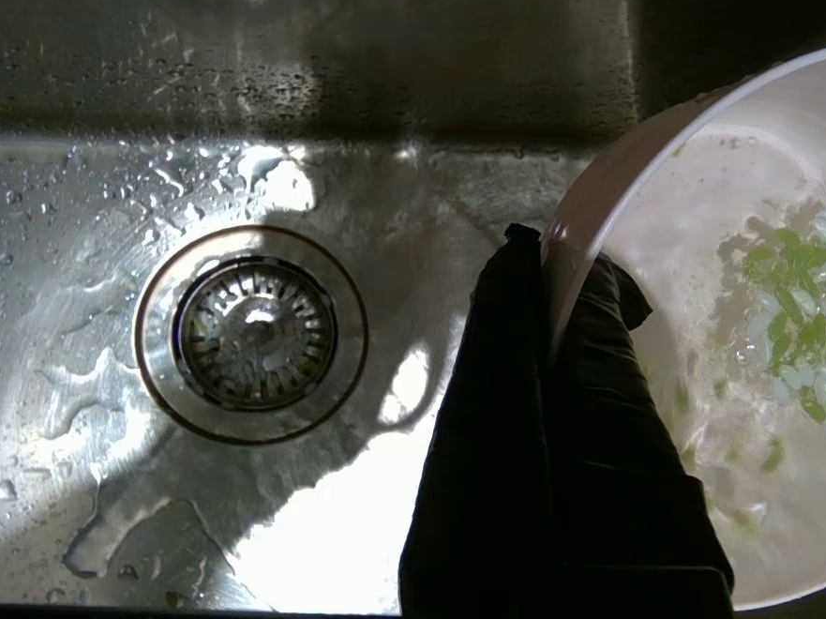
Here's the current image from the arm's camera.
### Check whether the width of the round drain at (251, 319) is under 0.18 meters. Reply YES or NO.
YES

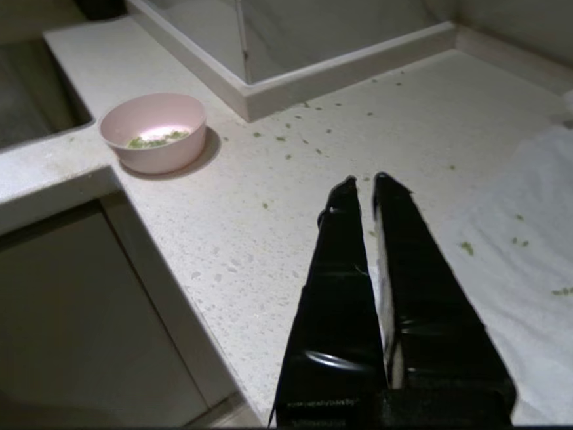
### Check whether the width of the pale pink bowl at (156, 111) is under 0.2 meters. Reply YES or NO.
YES

